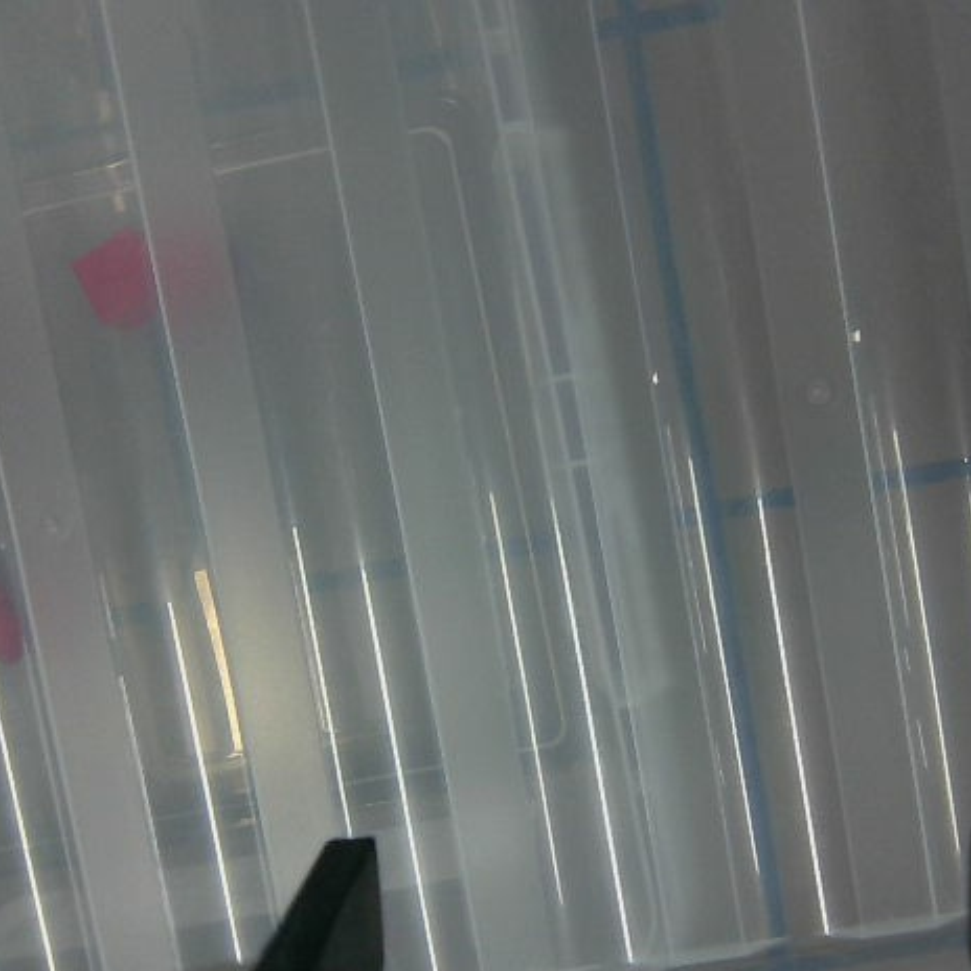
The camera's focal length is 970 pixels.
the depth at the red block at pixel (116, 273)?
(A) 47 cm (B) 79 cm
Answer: A
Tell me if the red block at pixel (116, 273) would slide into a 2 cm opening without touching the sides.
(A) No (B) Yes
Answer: A
